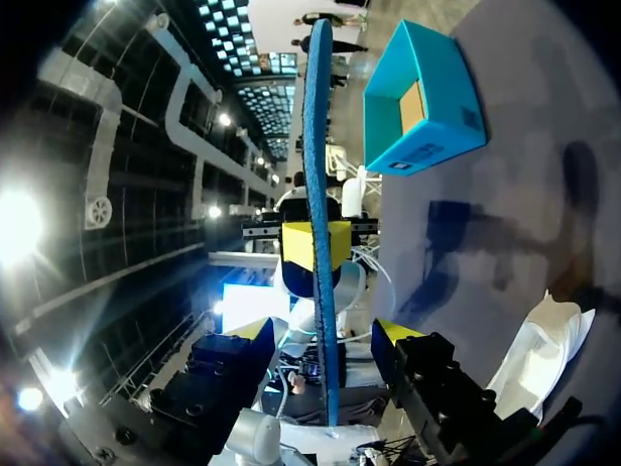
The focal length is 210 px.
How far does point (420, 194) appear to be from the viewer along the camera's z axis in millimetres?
530

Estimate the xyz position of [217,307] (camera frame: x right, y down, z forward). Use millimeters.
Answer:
(-3058, 2358, 6120)

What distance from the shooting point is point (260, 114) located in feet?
21.982

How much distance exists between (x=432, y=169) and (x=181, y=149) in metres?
6.054

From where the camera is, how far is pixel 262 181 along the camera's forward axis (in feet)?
23.085

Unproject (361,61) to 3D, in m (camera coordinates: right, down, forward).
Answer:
(1.000, -3.694, 3.331)

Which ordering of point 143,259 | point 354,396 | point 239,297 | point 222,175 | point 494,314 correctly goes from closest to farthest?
1. point 494,314
2. point 239,297
3. point 354,396
4. point 143,259
5. point 222,175

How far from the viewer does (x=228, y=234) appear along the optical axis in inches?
264.80

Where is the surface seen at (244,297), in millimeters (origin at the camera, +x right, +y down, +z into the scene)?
(-608, 576, 1809)

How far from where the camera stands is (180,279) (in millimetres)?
4981

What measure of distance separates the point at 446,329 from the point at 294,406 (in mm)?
2810

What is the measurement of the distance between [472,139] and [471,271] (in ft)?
0.815

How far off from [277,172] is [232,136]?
2.173m

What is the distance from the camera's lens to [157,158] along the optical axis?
388.3 centimetres

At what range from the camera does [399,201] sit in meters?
0.673

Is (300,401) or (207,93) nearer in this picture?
(300,401)

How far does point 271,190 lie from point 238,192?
3.971ft

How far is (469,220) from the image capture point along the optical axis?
33.0 cm

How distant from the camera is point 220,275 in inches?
252.35

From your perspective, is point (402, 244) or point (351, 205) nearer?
point (402, 244)

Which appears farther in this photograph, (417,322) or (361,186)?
(361,186)

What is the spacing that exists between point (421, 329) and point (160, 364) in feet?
19.684

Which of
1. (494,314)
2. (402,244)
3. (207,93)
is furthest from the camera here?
(207,93)
